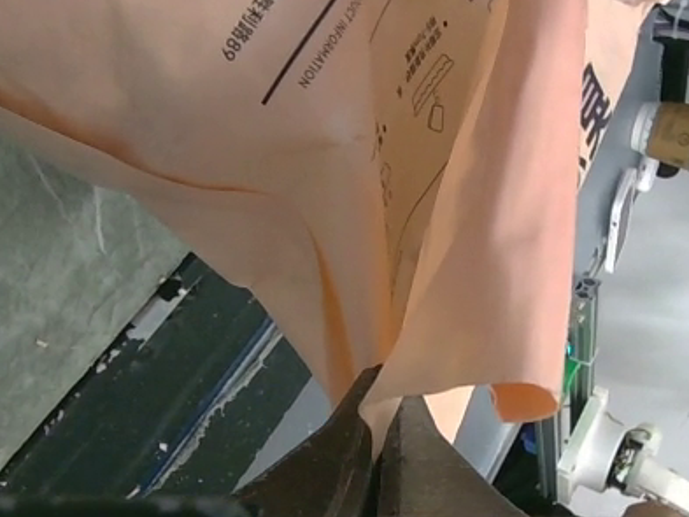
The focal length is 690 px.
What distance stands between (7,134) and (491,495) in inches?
5.21

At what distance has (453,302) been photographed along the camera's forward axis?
4.53 inches

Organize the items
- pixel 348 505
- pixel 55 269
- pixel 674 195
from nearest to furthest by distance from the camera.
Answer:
pixel 348 505
pixel 55 269
pixel 674 195

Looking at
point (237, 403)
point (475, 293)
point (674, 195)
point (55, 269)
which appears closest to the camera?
point (475, 293)

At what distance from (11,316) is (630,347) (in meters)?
1.434

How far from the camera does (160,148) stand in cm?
14.5

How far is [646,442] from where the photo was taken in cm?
95.5

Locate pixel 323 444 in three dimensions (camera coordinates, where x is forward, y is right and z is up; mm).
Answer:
(99, -3, -27)

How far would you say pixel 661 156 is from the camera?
808 mm

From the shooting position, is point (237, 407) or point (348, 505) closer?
point (348, 505)

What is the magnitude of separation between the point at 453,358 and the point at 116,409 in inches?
7.71

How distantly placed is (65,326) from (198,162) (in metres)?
0.126

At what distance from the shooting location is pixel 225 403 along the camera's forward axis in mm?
319

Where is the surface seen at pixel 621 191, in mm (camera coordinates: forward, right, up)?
(812, 337, 82)

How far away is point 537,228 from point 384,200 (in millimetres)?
41

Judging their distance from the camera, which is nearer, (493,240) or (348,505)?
(348,505)

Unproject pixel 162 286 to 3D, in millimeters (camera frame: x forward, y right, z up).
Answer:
(274, -70, -11)

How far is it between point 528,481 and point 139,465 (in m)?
0.889

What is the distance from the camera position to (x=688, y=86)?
0.913 metres

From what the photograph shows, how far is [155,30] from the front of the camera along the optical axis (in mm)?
133

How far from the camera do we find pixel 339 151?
14.3 centimetres

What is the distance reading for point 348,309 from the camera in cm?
14.8

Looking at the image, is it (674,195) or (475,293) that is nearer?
(475,293)
